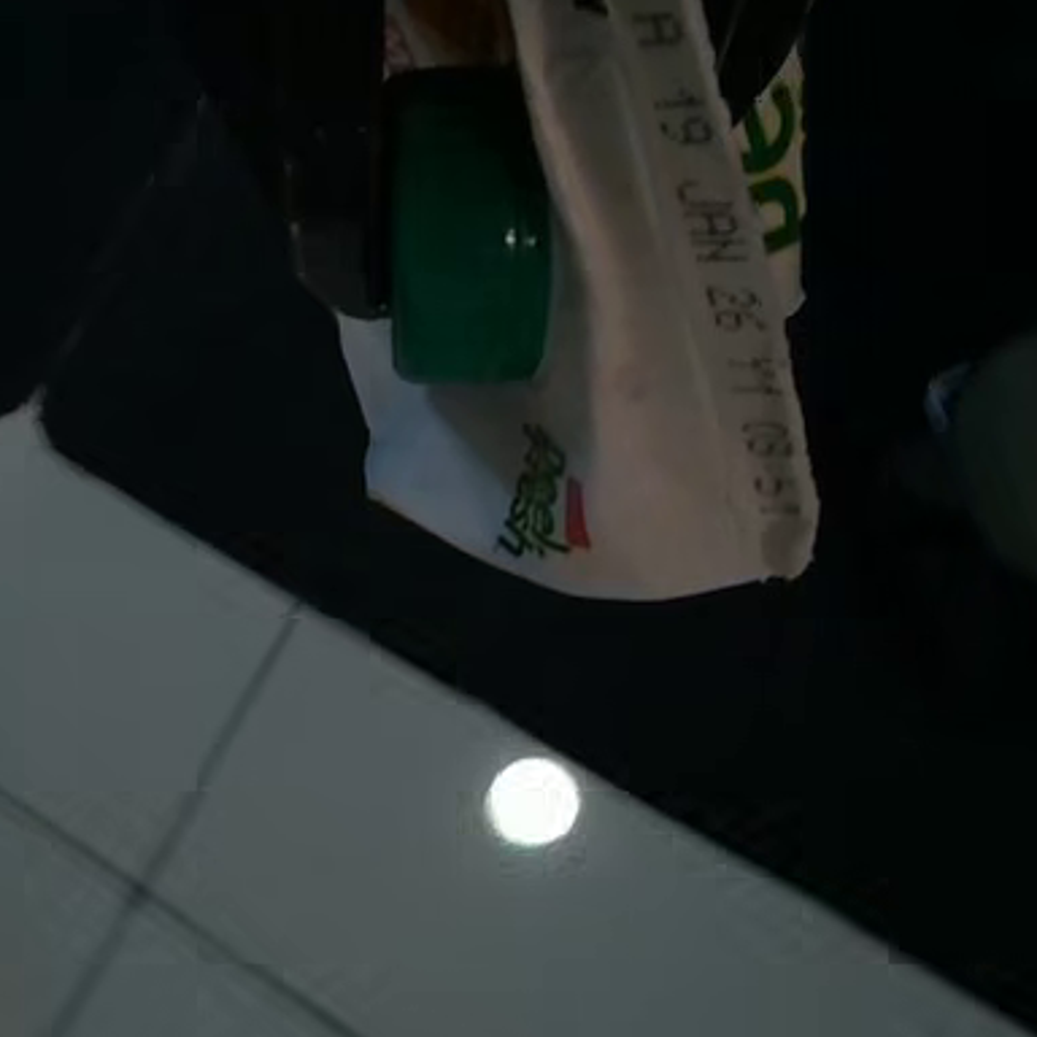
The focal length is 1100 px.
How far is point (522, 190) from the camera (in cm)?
7.7
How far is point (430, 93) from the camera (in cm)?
8.1
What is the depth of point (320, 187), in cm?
7.9
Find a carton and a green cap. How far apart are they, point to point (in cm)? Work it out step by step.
Carton: pixel (614, 295), depth ≈ 7.5 cm
Green cap: pixel (465, 260), depth ≈ 8.0 cm
Offset across the image ≈ 1.0 cm
Depth offset = 8.0 - 7.5 = 0.5 cm
Straight-line distance = √(offset across the image² + depth offset²) = √(1.0² + 0.5²) = 1.1 cm
